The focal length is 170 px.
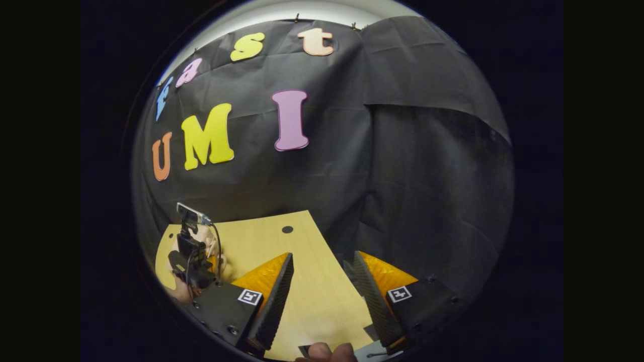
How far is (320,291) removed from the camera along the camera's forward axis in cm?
45.0

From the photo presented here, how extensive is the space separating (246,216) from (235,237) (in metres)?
0.194

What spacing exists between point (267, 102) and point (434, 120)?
2.512ft

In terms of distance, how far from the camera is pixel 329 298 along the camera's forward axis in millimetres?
421

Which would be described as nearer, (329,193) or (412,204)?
(412,204)

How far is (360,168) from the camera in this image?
957 millimetres

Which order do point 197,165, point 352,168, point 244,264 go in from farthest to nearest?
point 352,168 → point 197,165 → point 244,264

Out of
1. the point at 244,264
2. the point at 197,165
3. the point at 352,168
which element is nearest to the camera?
the point at 244,264

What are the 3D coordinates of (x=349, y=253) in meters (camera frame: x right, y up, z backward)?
(0.259, -0.529, -1.274)

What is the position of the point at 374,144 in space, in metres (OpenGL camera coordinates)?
(0.326, 0.346, -0.881)

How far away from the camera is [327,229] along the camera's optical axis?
1083mm

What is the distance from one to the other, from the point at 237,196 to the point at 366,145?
0.792 m

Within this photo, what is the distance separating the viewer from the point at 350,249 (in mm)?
1258

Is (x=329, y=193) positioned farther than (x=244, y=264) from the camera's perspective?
Yes

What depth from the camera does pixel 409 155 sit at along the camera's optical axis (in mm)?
698

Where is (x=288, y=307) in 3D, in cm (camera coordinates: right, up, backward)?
(-8.9, -38.2, -38.2)

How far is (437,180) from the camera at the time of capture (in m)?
0.591

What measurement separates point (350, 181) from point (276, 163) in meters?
0.445

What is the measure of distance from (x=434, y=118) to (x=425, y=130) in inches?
3.36

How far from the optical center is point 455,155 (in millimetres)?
484

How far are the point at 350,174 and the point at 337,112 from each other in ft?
1.355

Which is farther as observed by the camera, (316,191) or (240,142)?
(316,191)

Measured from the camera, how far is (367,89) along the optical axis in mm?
758
